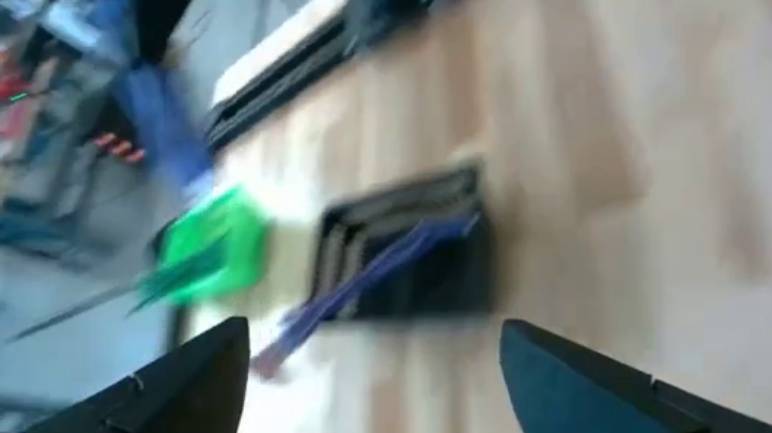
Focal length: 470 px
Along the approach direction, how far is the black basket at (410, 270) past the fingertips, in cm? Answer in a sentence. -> Counting only the direction the gripper points, the black basket at (410, 270) is ahead of the jaw tips by 28.1 cm.
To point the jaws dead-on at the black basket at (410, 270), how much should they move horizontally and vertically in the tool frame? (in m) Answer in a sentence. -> Aligning the claw with the black basket at (410, 270) in the end effector's frame takes 0.055 m to the right and 0.085 m down.
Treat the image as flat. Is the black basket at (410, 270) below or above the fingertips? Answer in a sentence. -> The black basket at (410, 270) appears above the fingertips in the image.
